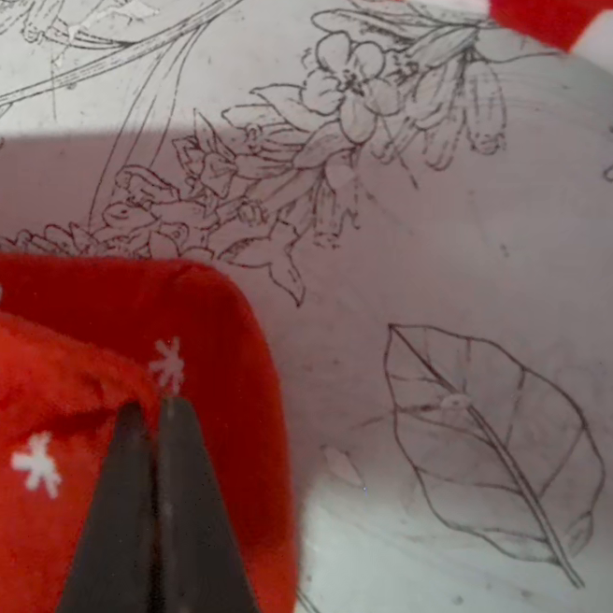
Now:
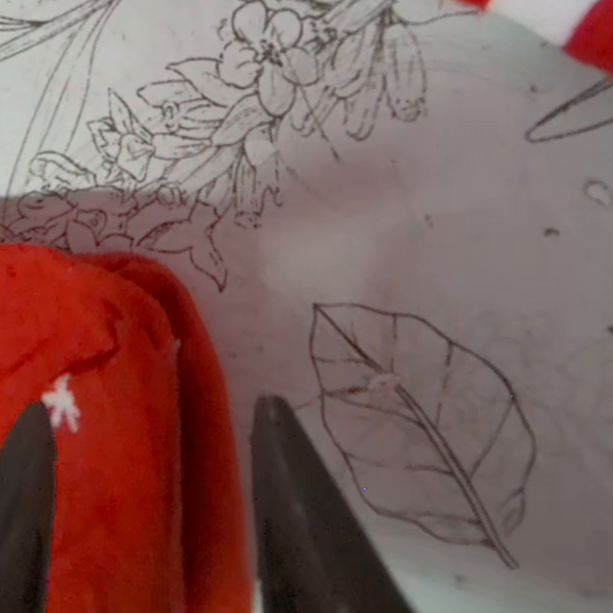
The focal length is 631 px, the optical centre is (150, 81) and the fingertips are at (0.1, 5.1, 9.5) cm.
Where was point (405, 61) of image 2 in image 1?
[485, 96]
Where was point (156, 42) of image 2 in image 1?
[241, 67]
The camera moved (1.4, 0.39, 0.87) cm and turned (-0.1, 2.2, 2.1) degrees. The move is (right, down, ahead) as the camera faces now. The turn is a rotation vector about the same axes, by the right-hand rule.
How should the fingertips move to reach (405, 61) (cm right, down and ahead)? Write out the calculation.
Same point in image 1: (485, 96)
Lens distortion: small
Corrected for the turn = (485, 96) rotated by (0.1, -2.2, -2.1) degrees = (455, 83)
Shift in x = 455 − 405 = 50 px
Pixels from centre = 455 − 150 = 305 px
Depth = (focal length × move right − pixels from centre × move ahead) ÷ shift = (631 × 1.4 − 305 × 0.87) ÷ 50 = (883.4 − 265.35) ÷ 50 = 618.05 ÷ 50 = 12.4 cm
Right of the camera = (x − centre x) × depth ÷ focal length = (405 − 150) × 12.4 ÷ 631 = 5.0 cm
Down from the camera = (y − centre y) × depth ÷ focal length = (61 − 81) × 12.4 ÷ 631 = -0.4 cm
From the fingertips = (right, down, depth) − fingertips = (5.0, -0.4, 12.4) − (0.1, 5.1, 9.5) = (4.9, -5.5, 2.9) cm
Between the fingers? no
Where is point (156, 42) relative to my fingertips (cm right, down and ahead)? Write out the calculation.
Same point in image 1: (241, 67)
Lens distortion: small
Corrected for the turn = (241, 67) rotated by (0.1, -2.2, -2.1) degrees = (216, 63)
Shift in x = 216 − 156 = 60 px
Pixels from centre = 216 − 150 = 66 px
Depth = (focal length × move right − pixels from centre × move ahead) ÷ shift = (631 × 1.4 − 66 × 0.87) ÷ 60 = (883.4 − 57.42) ÷ 60 = 825.98 ÷ 60 = 13.8 cm
Right of the camera = (x − centre x) × depth ÷ focal length = (156 − 150) × 13.8 ÷ 631 = 0.1 cm
Down from the camera = (y − centre y) × depth ÷ focal length = (42 − 81) × 13.8 ÷ 631 = -0.9 cm
From the fingertips = (right, down, depth) − fingertips = (0.1, -0.9, 13.8) − (0.1, 5.1, 9.5) = (0.0, -6.0, 4.3) cm
Between the fingers? no
